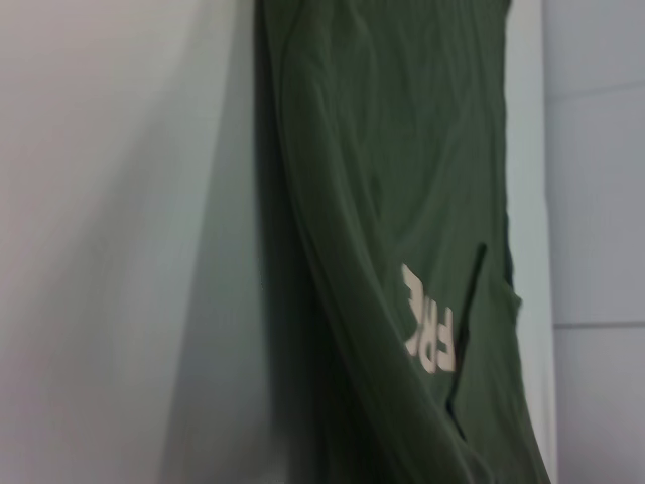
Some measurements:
**please estimate depth for the point at (80, 52)**
6.7 in.

**How far away from the viewer does the point at (308, 426) sit?**
10.2 in.

**From this vantage point, how far off is the point at (161, 340)?**
7.4 in.

**how far apart the point at (388, 226) and the point at (161, 340)**
7.4 in.

**Range to the point at (251, 194)?**
9.3 in.

**Is it the point at (154, 179) or the point at (388, 226) that's farther from the camera?**
The point at (388, 226).

**Please report the distance between the lens and the point at (550, 437).**
31.9 in.

**how far the point at (154, 179) from the point at (80, 52)**
1.6 in.

